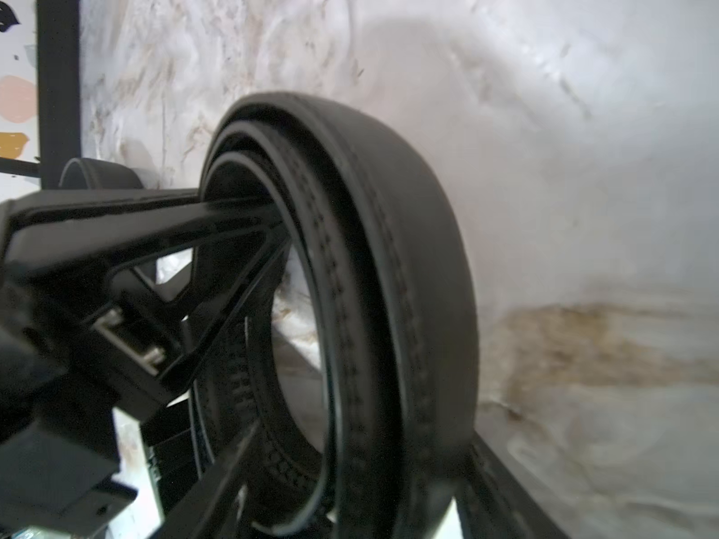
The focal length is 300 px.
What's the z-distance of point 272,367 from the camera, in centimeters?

15.0 cm

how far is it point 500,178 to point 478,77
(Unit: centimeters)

3.0 cm

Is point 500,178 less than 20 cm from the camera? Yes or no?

Yes

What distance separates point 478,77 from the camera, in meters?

0.091 m

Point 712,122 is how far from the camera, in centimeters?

6.4 cm

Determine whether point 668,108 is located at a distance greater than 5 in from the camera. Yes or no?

No

